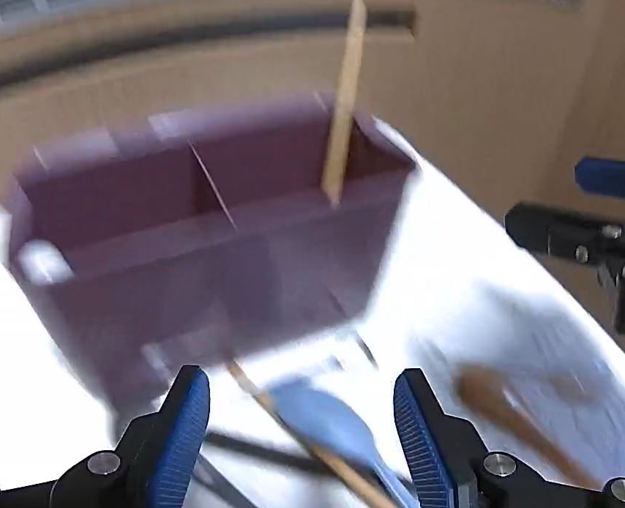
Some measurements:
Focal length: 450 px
Question: Point to a wooden spoon, then give the depth in cm. Answer "unknown" if you can't see it.
Answer: [510, 421], 22.6 cm

Question: Find a blue spoon and give the pixel. Answer "unknown" if you can't see it.
Answer: [334, 421]

Question: Range to point [77, 116]? Answer in cm.
Answer: Depth: 32.1 cm.

Question: In this picture, how far from the camera is the purple divided utensil holder near [216, 238]? Answer in cm. Answer "unknown" if you can't see it.
Answer: It's about 16.9 cm away.

Question: Give the depth of point [244, 378] relative to the camera. Answer in cm.
Answer: Depth: 23.8 cm.

